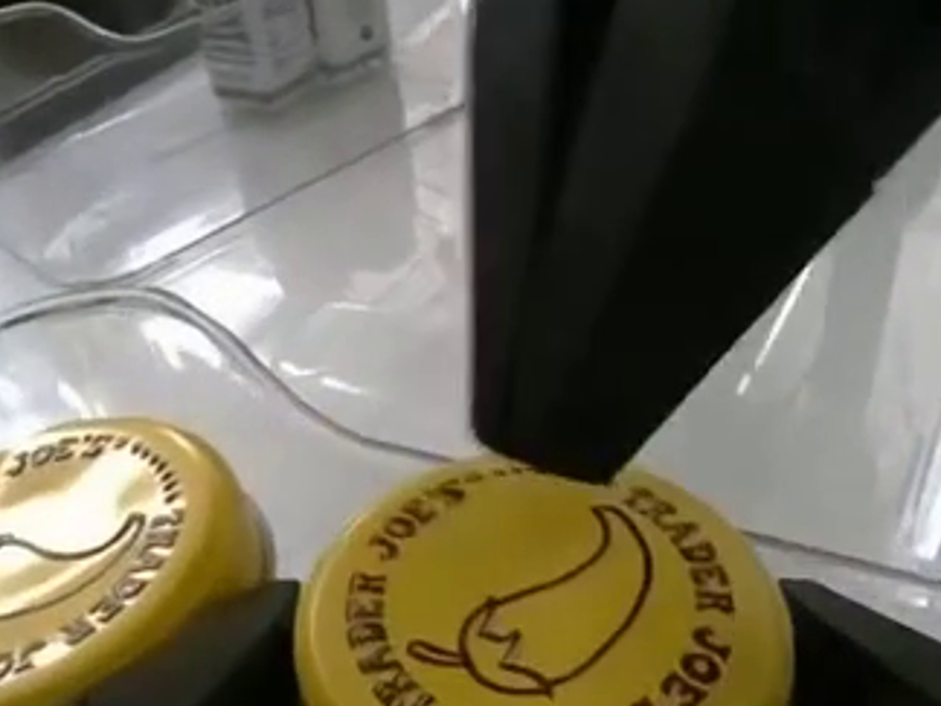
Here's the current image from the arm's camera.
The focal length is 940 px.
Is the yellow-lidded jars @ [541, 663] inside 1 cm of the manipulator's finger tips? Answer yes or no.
no
